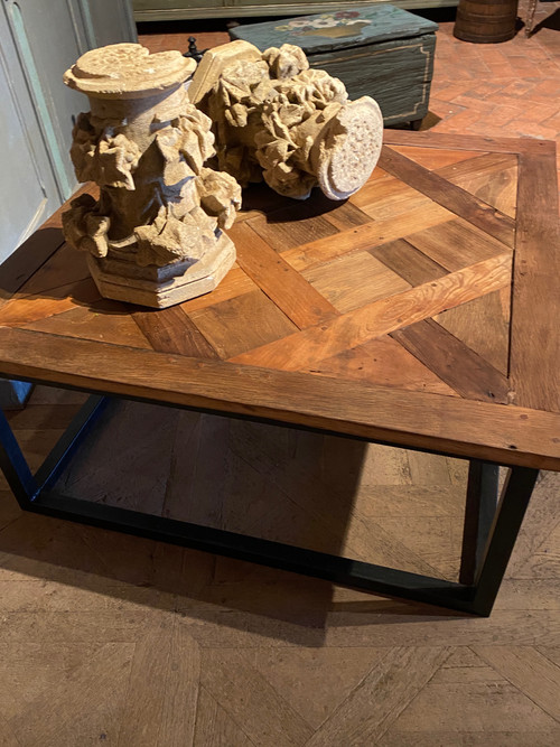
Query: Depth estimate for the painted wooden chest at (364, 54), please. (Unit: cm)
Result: 266 cm
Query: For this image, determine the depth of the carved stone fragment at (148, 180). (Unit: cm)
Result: 155 cm
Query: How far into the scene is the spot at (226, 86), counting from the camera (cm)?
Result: 180 cm
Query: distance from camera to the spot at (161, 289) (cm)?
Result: 162 cm
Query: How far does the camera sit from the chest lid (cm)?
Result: 271 cm
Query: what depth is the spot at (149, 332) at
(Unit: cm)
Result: 160 cm
